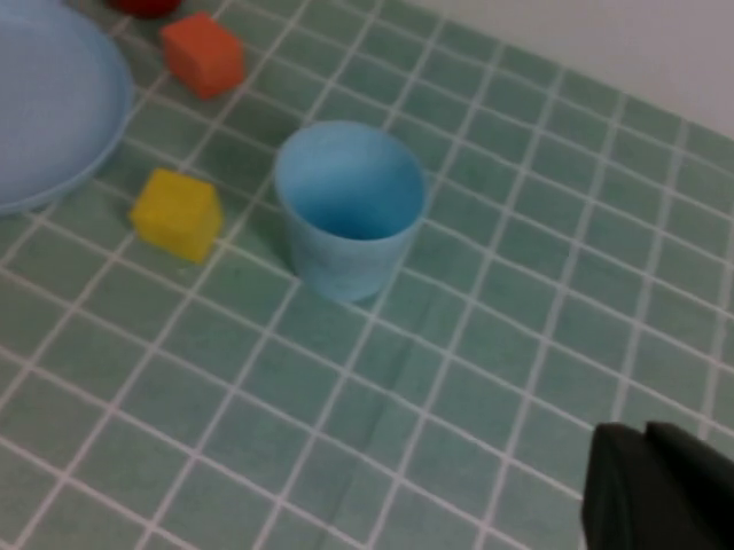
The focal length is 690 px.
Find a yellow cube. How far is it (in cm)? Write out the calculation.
Pixel: (177, 214)
Endpoints: (140, 194), (219, 233)
Apparent span = √((219 - 140)² + (233 - 194)²) = 88 px
True span ≈ 5.2 cm
Distance = focal length × true span / apparent span = 690 × 5.2 / 88 = 40.8 cm
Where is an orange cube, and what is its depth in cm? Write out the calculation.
Pixel: (203, 50)
Endpoints: (169, 69), (239, 41)
Apparent span = √((239 - 169)² + (69 - 41)²) = 75 px
True span ≈ 5.2 cm
Distance = focal length × true span / apparent span = 690 × 5.2 / 75 = 47.8 cm
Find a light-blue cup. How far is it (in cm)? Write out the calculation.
Pixel: (350, 210)
Endpoints: (334, 120), (377, 293)
Apparent span = √((377 - 334)² + (293 - 120)²) = 178 px
True span ≈ 10.1 cm
Distance = focal length × true span / apparent span = 690 × 10.1 / 178 = 39.2 cm
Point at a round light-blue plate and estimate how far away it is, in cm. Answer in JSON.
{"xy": [51, 110], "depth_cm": 43.5}
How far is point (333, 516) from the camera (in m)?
0.34
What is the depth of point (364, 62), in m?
0.51
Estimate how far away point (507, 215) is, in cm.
45.4
